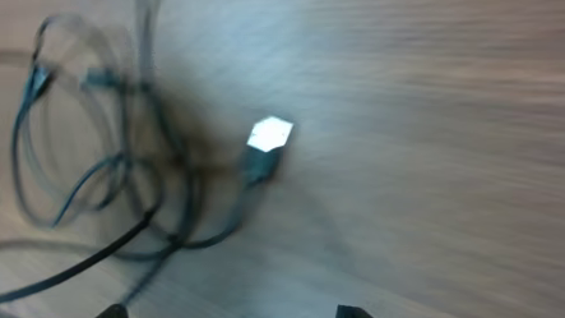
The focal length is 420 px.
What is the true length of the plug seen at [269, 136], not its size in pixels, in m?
0.037 m
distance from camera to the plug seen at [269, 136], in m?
0.205 m
